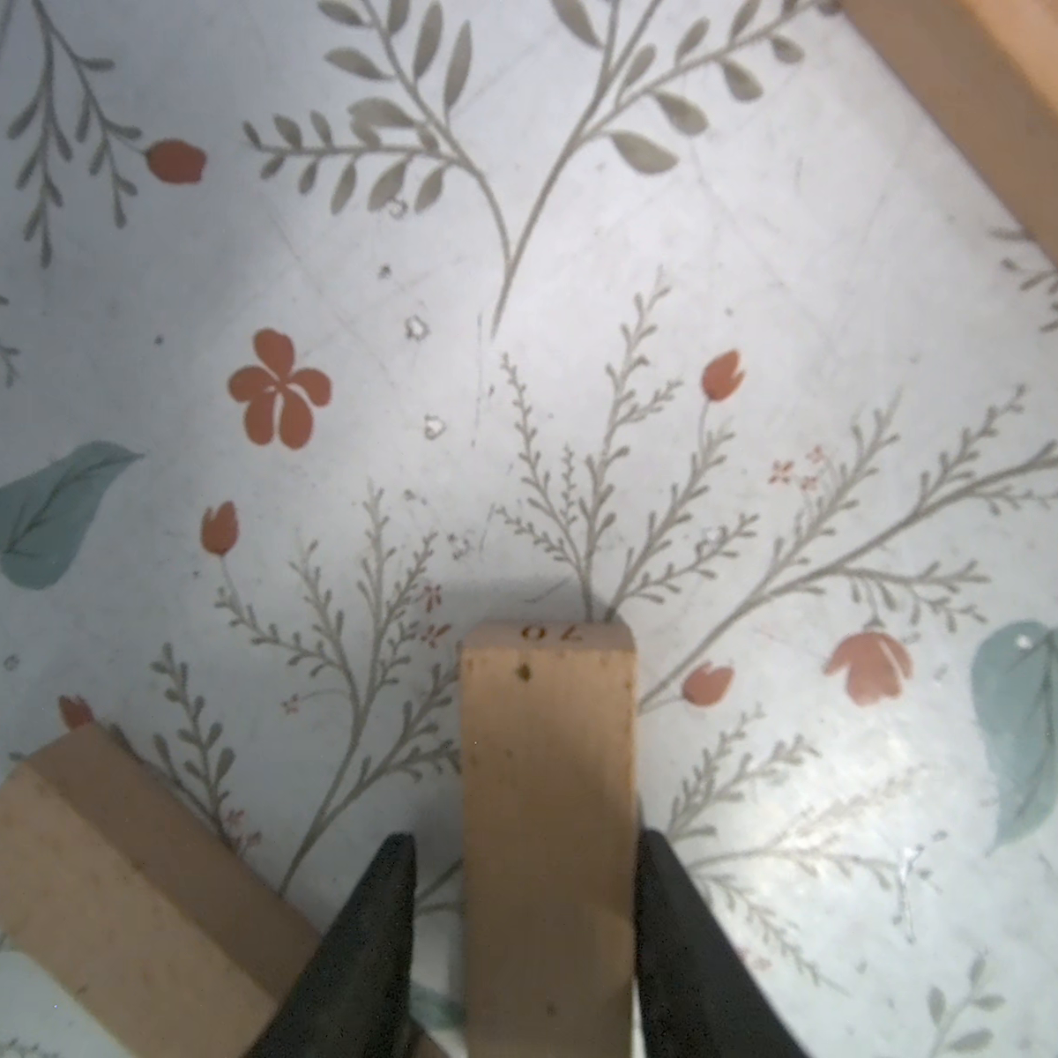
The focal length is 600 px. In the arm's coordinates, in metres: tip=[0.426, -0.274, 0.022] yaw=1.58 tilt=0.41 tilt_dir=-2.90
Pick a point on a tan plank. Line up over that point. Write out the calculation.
Tan plank: pixel (547, 826)
Going straight down, the gripper lands at: (518, 861)
Offset right in the picture: about 0.006 m
Offset up in the picture: about 0.012 m
Picture right, in the arm's axes = (cos(yaw), sin(yaw)) = (cos(1.58), sin(1.58)) = (-0.009, 1.000)
Picture up, in the arm's axes = (-sin(yaw), cos(yaw)) = (-1.000, -0.009)
Move = offset right * picture right + offset up * picture up = 0.006 * (-0.009, 1.000) + 0.012 * (-1.000, -0.009) = (-0.012, 0.006) m
New position = tip + move = (0.426, -0.274) + (-0.012, 0.006) = (0.414, -0.268) m
Distance to move = sqrt((-0.012)^2 + 0.006^2) = 0.013 m
Lined up already (within 0.02 m)? 0.013 < 0.02, so yes
